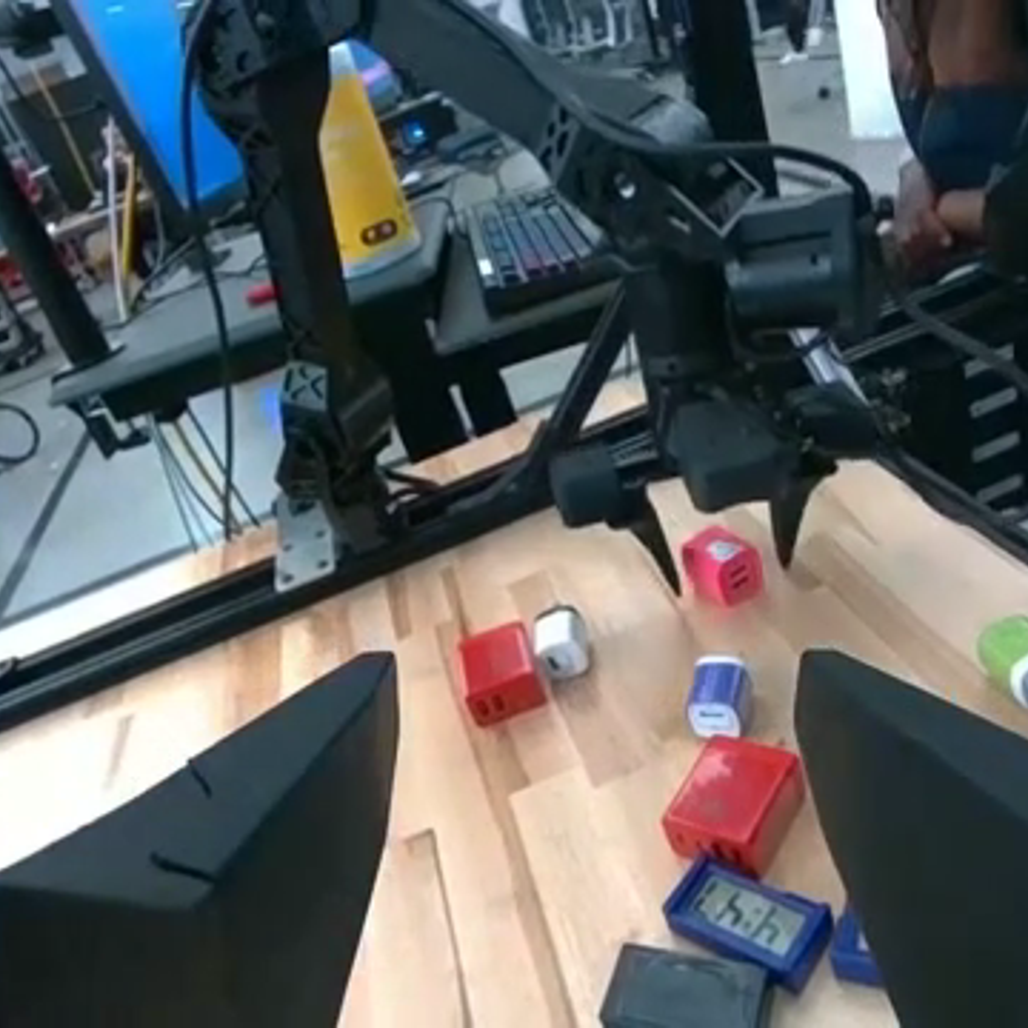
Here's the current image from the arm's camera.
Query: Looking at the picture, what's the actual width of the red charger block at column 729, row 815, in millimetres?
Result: 49 millimetres
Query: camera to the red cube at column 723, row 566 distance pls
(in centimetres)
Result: 56.3 centimetres
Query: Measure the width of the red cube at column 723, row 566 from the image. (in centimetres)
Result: 4.3 centimetres
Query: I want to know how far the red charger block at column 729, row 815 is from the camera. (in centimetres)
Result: 41.0 centimetres
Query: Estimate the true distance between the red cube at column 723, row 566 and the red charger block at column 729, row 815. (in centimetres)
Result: 18.7 centimetres
